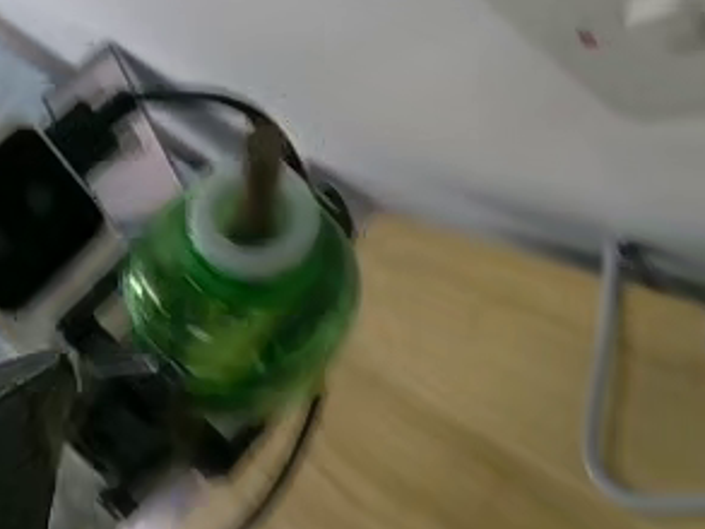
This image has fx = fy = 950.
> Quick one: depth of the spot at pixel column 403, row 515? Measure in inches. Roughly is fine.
I'd say 20 inches.
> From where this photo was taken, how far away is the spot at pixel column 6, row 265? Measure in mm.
Roughly 244 millimetres from the viewpoint.
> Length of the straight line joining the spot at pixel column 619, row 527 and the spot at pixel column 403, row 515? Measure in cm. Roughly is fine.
Roughly 15 centimetres in a straight line.
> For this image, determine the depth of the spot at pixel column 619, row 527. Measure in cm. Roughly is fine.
Maybe 40 centimetres.
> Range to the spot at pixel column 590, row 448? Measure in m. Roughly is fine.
About 0.43 metres from the camera.
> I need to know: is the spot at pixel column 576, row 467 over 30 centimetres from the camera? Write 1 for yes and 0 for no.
1
